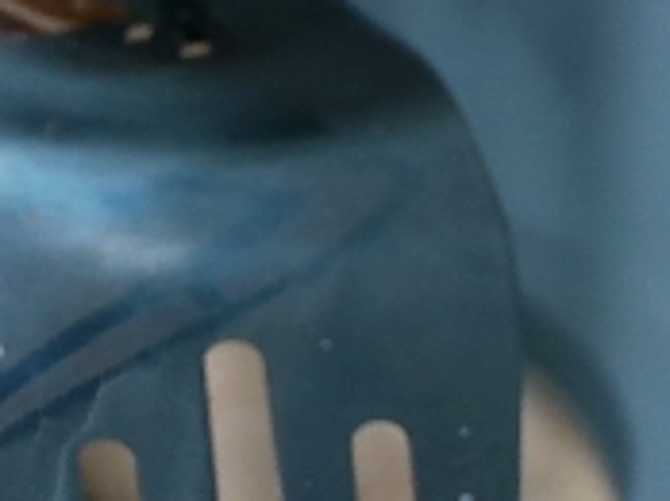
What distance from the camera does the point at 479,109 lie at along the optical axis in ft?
0.486

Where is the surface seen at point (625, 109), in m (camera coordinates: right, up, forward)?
(0.037, 0.018, 0.149)

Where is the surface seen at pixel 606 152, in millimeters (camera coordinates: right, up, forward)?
(36, 13, 152)

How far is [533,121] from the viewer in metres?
0.149

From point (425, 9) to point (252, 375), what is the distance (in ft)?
0.165

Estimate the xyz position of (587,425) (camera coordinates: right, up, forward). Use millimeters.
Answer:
(39, -27, 181)

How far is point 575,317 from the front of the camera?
0.168 m

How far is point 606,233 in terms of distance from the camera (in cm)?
16.0

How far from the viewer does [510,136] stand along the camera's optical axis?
0.494 ft

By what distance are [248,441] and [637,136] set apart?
0.064m

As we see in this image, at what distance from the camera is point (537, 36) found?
0.467 ft

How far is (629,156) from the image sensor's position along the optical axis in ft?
0.501

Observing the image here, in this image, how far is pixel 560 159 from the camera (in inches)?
6.01

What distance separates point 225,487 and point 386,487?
0.022 meters

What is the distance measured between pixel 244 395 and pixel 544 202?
0.047 m

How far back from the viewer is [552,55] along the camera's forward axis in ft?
0.472
